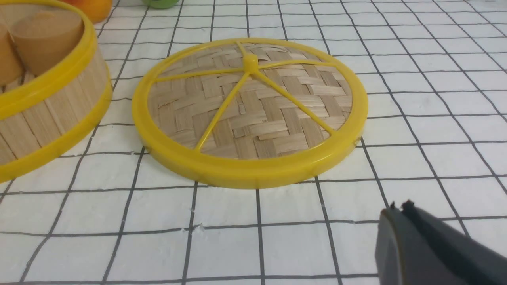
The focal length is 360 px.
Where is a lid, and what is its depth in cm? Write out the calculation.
Position in the image: (250, 111)
Edge pixels: (132, 113), (367, 113)
Span in the image = 367 − 132 = 235 px
Physical span ≈ 20.8 cm
Distance = focal length × physical span / span in the image = 360 × 20.8 / 235 = 31.9 cm
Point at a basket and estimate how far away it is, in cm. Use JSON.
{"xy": [51, 107], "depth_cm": 28.5}
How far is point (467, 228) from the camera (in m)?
0.252
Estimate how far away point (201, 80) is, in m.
0.337
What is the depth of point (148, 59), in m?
0.424
